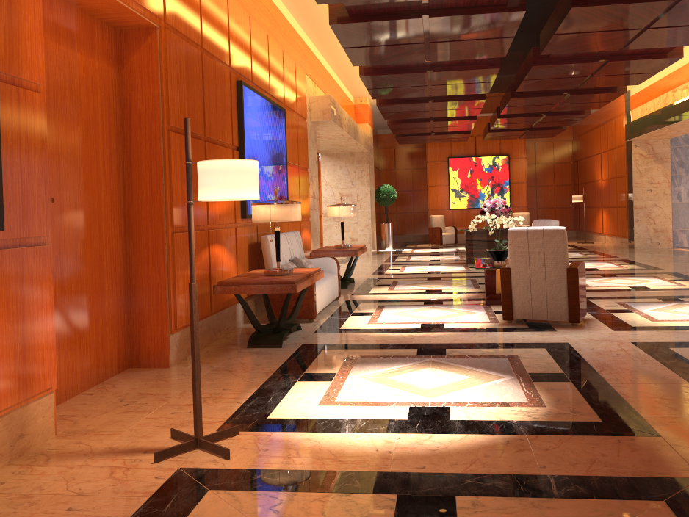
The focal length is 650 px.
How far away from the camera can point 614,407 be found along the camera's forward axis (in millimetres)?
3744

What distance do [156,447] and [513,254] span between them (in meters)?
4.05

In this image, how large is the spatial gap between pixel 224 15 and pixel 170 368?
11.6ft

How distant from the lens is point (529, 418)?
3.62 m

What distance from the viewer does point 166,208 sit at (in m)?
5.06

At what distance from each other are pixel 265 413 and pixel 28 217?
1.69 meters

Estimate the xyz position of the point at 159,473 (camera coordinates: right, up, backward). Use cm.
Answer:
(-85, -98, -304)

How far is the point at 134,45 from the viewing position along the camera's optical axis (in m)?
4.97

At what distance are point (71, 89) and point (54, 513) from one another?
111 inches

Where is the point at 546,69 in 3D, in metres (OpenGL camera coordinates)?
(3.14, 2.94, -9.93)

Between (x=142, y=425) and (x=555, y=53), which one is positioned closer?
(x=142, y=425)

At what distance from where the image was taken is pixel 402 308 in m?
7.79

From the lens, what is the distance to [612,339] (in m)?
5.59

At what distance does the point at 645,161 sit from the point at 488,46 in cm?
955

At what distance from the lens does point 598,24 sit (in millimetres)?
7506

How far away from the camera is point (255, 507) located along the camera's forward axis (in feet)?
8.72

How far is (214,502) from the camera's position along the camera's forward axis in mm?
2714

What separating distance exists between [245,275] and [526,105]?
9342mm

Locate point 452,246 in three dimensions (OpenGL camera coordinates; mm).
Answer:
(3324, 378, -20067)

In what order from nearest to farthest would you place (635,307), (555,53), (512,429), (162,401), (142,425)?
(512,429) < (142,425) < (162,401) < (635,307) < (555,53)

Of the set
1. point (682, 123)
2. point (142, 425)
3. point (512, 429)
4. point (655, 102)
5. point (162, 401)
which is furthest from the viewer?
point (655, 102)

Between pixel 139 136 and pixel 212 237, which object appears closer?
pixel 139 136

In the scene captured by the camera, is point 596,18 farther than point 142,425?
Yes
